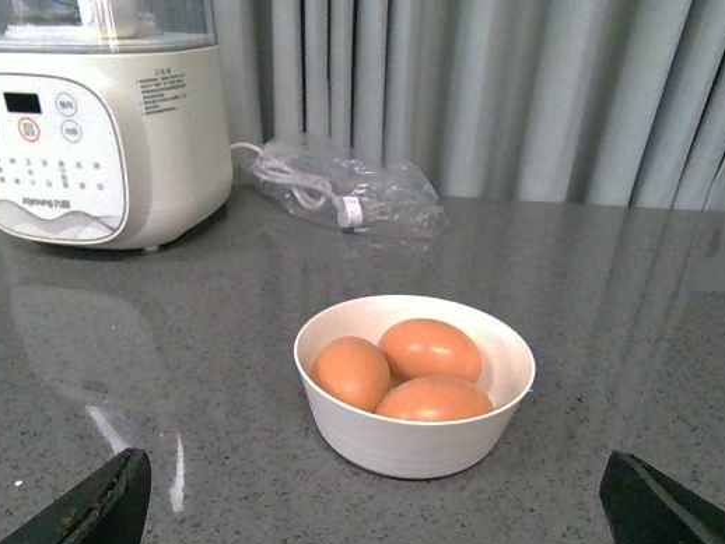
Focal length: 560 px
Q1. Determine whether the topmost egg is within 30 cm of the end-effector fingertips.
A1. Yes.

Q2. Would the hand remain short of the white bowl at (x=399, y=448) following a 5.8 cm forward move along its axis?
A2. Yes.

Q3. How far apart sideways are the gripper tips and the white bowl, and in what direction?
A3. Right by 2.5 cm.

